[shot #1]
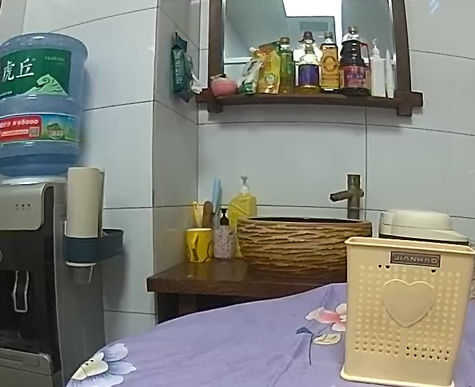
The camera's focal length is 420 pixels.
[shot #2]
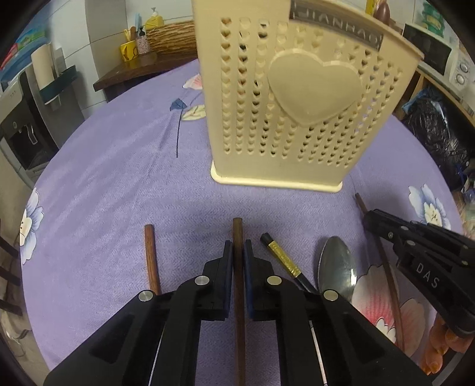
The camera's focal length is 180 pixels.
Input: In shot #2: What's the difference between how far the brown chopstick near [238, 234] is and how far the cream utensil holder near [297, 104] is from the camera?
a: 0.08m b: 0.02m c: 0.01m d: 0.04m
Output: d
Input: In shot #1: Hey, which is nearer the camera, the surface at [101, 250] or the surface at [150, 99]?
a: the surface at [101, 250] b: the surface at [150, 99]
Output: a
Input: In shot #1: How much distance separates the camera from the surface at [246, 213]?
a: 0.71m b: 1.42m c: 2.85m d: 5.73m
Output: b
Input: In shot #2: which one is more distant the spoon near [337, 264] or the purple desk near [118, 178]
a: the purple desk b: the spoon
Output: a
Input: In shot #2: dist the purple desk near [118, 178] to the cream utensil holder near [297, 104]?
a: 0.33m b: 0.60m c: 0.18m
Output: c
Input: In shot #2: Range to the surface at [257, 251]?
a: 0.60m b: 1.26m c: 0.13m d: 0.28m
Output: c
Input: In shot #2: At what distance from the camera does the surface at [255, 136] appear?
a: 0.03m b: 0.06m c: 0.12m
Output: c
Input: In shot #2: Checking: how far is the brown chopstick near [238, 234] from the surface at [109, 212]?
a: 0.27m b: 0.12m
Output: b
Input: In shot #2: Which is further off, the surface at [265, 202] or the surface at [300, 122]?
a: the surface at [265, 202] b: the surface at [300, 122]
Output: a
